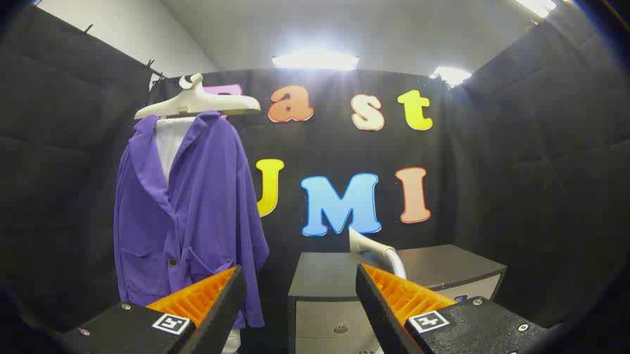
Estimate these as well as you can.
**Of the purple jacket at pixel (191, 218) and point (253, 157), which lies nearer to the camera?
A. point (253, 157)
B. the purple jacket at pixel (191, 218)**
B

**What's the additional depth of point (378, 78) compared with the cabinet at pixel (335, 302)?
A. 15.0 inches
B. 63.9 inches
C. 30.9 inches
D. 131.7 inches**
C

**So how far away from us is point (288, 254) in this picture?
A. 56.8 inches
B. 37.6 inches**
B

**Estimate the distance from the camera to point (253, 323).
A. 70.8 inches
B. 34.1 inches
C. 16.4 inches
D. 7.9 inches**
C

**Who is nearer to the camera, point (164, 49) or point (296, 210)?
A. point (164, 49)
B. point (296, 210)**
B

**I'd like the distance from the camera to point (261, 198).
A. 82.3 inches
B. 39.2 inches
C. 172.7 inches**
B

